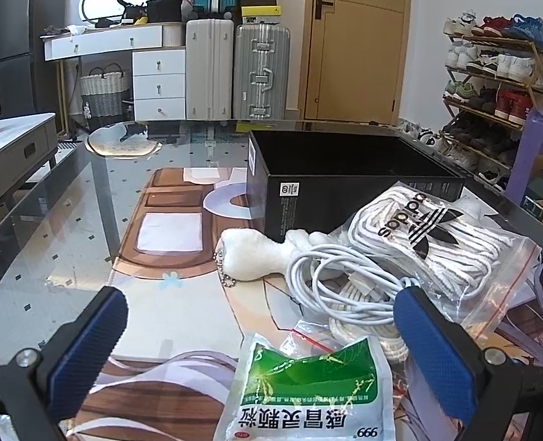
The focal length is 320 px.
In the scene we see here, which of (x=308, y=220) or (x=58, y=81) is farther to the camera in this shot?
(x=58, y=81)

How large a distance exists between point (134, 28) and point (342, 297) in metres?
2.033

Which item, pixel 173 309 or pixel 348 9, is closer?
pixel 173 309

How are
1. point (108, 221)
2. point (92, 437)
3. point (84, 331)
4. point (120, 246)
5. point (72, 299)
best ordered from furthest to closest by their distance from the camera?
1. point (108, 221)
2. point (120, 246)
3. point (72, 299)
4. point (92, 437)
5. point (84, 331)

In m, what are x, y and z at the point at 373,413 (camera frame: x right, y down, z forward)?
(0.050, 0.094, 0.128)

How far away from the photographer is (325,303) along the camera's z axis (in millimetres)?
183

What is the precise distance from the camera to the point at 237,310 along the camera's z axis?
202 mm

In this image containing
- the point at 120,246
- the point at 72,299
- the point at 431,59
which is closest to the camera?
the point at 72,299

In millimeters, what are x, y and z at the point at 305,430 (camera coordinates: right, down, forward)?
(16, 99, 125)

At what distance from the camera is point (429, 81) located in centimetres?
211.9

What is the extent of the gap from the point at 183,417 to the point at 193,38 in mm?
1981

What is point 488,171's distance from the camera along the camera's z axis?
1.489 m

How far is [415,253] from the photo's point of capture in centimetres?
16.0

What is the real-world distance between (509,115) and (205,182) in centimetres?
159.9

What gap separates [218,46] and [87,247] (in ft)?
5.976

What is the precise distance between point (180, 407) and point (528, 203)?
156.5cm

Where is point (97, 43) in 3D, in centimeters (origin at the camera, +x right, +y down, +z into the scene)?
(-109.4, -109.2, 155.1)

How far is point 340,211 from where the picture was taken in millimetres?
226

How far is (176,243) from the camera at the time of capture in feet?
0.852

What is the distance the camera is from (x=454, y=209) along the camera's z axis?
0.174 m

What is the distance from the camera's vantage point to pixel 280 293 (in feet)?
0.719

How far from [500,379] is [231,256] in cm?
18.2

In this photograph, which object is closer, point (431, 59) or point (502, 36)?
point (502, 36)
